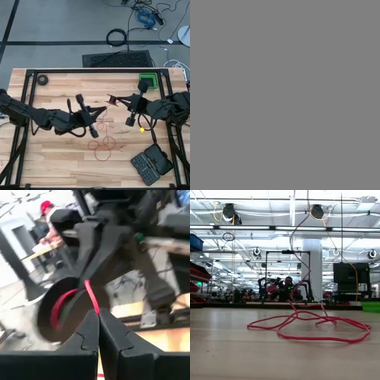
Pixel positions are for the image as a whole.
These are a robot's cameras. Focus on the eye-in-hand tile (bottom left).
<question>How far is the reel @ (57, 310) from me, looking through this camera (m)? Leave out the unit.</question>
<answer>0.145</answer>
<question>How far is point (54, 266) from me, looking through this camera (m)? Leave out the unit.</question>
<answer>3.758</answer>
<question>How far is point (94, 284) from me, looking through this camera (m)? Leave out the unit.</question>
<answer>0.164</answer>
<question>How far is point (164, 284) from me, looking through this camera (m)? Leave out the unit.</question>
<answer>0.515</answer>
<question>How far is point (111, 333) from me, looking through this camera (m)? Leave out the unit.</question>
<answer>0.073</answer>
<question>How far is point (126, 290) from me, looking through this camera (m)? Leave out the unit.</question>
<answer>2.418</answer>
